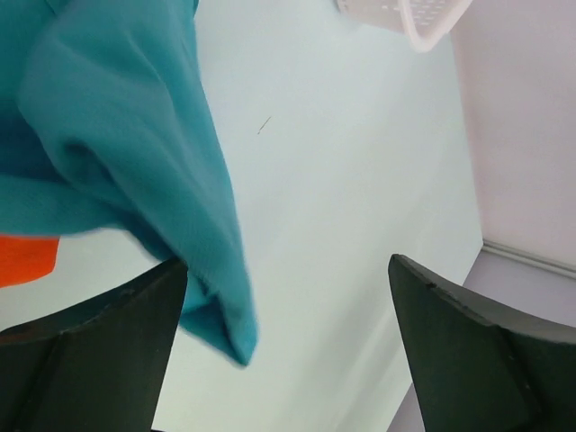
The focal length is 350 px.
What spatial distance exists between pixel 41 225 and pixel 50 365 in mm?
125

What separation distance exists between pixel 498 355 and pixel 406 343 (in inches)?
2.32

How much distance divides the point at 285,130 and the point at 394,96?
0.220 m

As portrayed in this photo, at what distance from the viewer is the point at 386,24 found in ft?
1.120

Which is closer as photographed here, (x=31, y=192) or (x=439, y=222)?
(x=31, y=192)

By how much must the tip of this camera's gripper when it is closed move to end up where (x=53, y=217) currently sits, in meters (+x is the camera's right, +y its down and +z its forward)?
(-0.110, -0.018, 0.015)

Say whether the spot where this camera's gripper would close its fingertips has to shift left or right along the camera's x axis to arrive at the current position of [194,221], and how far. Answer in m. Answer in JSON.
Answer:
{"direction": "left", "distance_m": 0.037}

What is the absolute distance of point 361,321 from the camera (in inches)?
24.73

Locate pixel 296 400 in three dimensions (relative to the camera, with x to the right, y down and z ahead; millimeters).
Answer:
(8, 285, 548)

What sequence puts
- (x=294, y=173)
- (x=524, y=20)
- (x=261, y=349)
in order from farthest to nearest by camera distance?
(x=524, y=20), (x=261, y=349), (x=294, y=173)

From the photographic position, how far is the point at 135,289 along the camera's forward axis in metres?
0.103

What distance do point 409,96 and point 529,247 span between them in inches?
27.80

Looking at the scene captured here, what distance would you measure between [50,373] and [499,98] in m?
0.766

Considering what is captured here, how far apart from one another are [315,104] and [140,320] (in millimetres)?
347

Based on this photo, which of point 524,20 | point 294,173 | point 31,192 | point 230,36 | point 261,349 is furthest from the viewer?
point 524,20

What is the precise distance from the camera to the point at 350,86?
43.5 centimetres

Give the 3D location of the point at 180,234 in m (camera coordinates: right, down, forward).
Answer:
(-0.044, 0.006, 0.141)

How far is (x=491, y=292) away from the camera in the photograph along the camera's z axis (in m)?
1.015

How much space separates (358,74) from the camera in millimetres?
439

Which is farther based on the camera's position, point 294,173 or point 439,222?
point 439,222

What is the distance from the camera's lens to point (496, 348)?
0.235 feet

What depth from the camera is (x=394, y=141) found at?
541 mm

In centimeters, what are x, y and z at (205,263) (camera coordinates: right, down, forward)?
(-3.6, 1.9, 14.7)

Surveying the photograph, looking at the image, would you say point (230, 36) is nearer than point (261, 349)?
Yes

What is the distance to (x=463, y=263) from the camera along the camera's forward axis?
96.4 centimetres

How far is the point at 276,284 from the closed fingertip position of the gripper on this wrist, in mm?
297

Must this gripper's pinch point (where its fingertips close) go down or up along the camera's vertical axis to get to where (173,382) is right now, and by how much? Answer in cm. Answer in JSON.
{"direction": "down", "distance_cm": 15.3}
